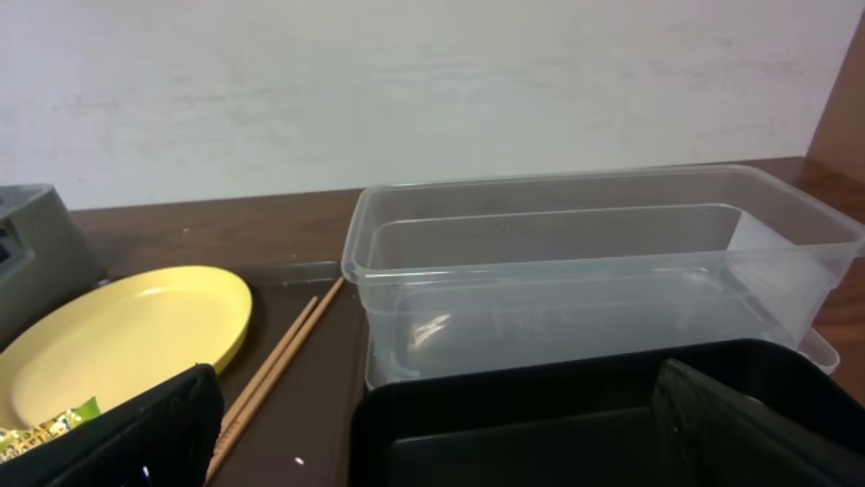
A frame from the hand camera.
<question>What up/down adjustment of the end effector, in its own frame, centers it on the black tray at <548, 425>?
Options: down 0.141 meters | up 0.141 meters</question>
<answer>down 0.141 meters</answer>
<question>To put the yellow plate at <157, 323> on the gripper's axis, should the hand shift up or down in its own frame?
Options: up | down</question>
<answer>down</answer>
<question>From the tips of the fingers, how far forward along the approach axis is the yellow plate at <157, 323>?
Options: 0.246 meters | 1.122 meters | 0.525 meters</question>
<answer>0.246 meters</answer>
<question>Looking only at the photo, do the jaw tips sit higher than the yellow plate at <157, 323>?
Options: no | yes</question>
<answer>no</answer>
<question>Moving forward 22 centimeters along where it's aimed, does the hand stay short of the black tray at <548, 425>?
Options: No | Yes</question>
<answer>No</answer>
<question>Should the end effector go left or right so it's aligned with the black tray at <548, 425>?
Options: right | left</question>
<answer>right</answer>
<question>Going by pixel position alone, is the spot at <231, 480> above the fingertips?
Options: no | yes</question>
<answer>no</answer>
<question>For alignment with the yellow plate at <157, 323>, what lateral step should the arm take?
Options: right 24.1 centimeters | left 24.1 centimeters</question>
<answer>left 24.1 centimeters</answer>
